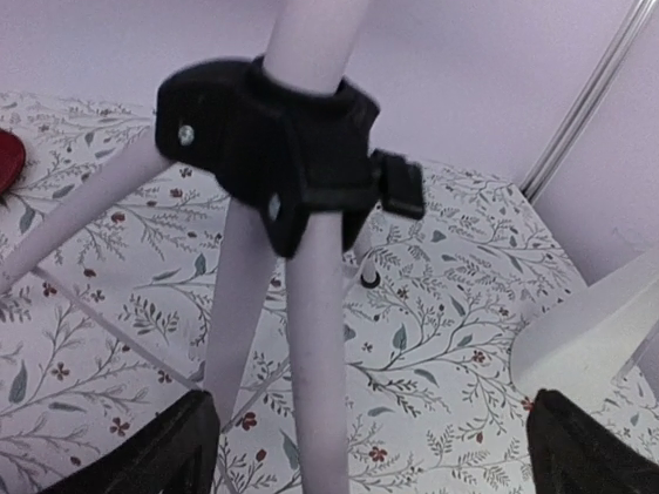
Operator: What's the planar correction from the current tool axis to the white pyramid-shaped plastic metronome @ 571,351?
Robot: right 0.188 m, down 0.173 m
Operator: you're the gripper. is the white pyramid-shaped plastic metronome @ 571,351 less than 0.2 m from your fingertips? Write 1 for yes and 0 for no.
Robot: 0
